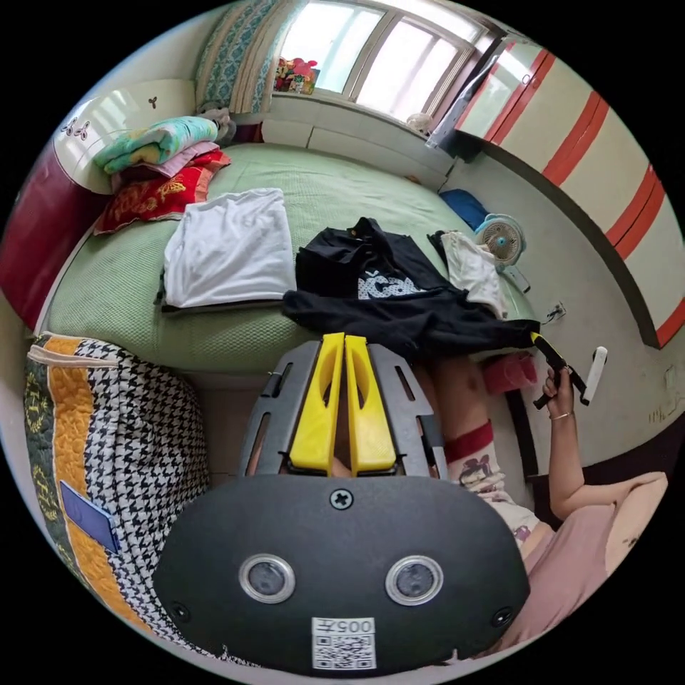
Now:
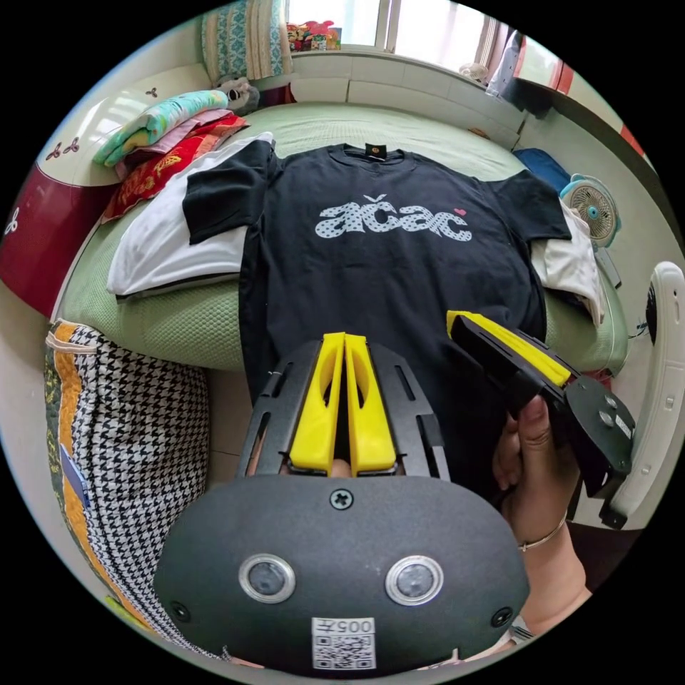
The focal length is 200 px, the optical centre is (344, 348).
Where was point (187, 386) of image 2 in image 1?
[193, 405]
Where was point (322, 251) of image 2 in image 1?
[337, 290]
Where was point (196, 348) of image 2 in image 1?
[251, 355]
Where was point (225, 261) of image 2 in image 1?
[277, 291]
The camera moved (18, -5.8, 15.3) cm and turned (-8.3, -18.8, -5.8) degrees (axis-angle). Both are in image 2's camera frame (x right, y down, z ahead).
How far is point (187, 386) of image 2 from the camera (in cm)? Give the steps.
Same point in image 1: (193, 405)
Lens distortion: too large to triangulate
Estimated depth ≈ 47.6 cm
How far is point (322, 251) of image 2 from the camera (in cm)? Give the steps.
Same point in image 1: (337, 290)
Lens distortion: small
Without the rotation = (337, 290) rotated by (8.3, 18.8, 5.8) degrees = (414, 256)
Shift in x = 414 - 322 = 92 px
Pixels from centre = 414 - 344 = 70 px
Depth = (focal length × move right - pixels from centre × move ahead) / shift = (200 × 18 - 70 × 15.3) / 92 = (3600 - 1071) / 92 = 2529 / 92 = 27.5 cm
